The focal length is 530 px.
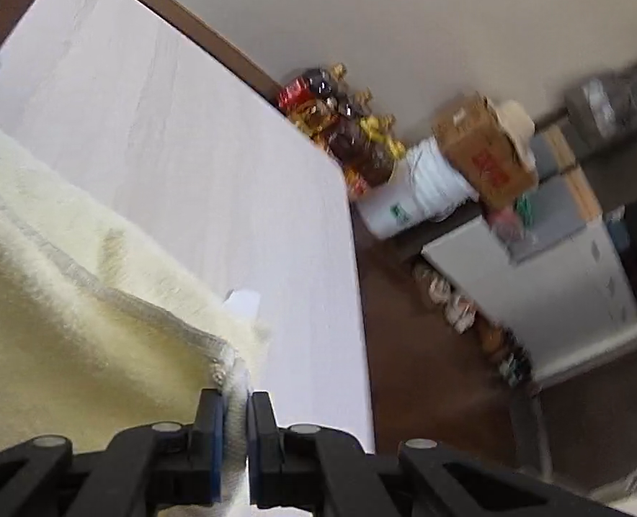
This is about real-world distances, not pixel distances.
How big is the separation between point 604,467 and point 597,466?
0.05 meters

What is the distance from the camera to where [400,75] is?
1.99 m

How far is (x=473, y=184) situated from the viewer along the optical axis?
6.823 feet

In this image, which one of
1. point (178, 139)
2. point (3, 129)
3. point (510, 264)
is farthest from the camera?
point (510, 264)

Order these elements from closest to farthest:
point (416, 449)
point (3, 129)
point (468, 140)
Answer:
point (416, 449)
point (3, 129)
point (468, 140)

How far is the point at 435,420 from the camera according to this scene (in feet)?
6.63

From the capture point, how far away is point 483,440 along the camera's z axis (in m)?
2.37

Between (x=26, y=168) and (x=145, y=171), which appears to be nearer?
(x=26, y=168)

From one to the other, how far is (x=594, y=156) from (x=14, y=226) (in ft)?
8.54

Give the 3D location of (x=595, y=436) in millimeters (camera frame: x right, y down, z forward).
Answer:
(1743, 1053, 2847)

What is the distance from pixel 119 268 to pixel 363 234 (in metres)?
1.93

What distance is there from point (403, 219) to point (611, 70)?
1.17 metres

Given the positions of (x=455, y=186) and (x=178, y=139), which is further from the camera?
(x=455, y=186)

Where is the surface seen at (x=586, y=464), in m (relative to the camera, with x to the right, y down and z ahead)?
(1.661, 1.196, 2.760)

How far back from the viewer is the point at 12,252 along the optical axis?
20.2cm

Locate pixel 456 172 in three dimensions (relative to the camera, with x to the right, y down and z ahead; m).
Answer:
(0.545, -0.334, 2.036)

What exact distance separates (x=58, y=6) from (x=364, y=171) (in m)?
1.70

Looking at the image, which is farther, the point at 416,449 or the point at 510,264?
the point at 510,264

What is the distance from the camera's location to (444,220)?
89.12 inches

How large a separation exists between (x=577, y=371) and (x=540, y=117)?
174.8cm

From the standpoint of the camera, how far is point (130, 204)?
304mm

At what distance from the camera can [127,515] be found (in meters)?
0.06

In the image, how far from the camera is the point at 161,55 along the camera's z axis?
41.0cm
